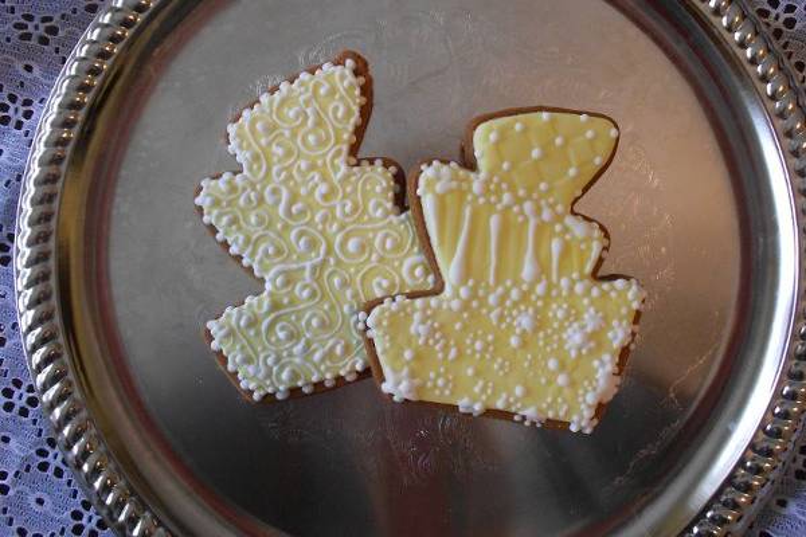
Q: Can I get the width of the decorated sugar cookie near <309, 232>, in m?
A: Close to 0.063 m.
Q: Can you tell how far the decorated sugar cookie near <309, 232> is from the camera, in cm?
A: Roughly 35.0 cm.
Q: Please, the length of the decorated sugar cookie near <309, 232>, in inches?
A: I'd guess 3.8 in.
